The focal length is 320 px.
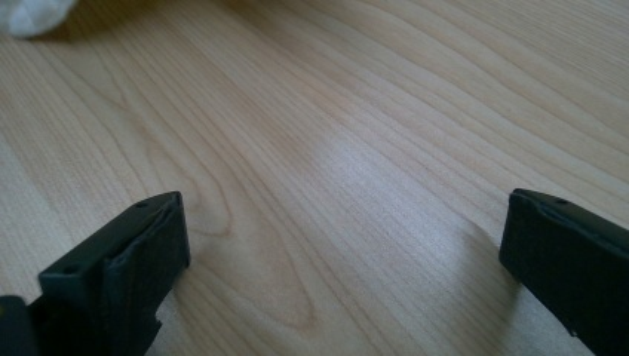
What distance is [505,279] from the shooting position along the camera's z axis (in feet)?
0.305

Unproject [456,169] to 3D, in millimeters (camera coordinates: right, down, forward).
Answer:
(48, -3, 109)

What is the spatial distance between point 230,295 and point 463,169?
8.4 centimetres

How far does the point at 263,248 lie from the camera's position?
97mm

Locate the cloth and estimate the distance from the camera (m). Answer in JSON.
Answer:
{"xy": [33, 17], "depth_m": 0.144}

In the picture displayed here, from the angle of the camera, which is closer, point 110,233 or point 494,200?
point 110,233

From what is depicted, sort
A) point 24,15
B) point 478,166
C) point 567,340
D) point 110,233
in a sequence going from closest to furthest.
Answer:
point 110,233, point 567,340, point 478,166, point 24,15

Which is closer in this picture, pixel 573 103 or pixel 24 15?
pixel 573 103

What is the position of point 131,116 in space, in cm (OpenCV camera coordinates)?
(-6.8, -2.3, 11.9)

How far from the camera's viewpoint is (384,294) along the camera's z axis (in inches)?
3.58

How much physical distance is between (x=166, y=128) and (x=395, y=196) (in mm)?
84

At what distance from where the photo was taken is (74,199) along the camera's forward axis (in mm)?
104

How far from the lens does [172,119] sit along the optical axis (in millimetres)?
118

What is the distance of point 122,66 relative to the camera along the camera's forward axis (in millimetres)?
131

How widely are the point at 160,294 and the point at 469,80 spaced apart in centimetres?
12.8

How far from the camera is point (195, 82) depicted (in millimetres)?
126

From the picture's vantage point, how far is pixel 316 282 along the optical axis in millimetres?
92

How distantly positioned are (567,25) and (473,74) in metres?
0.057
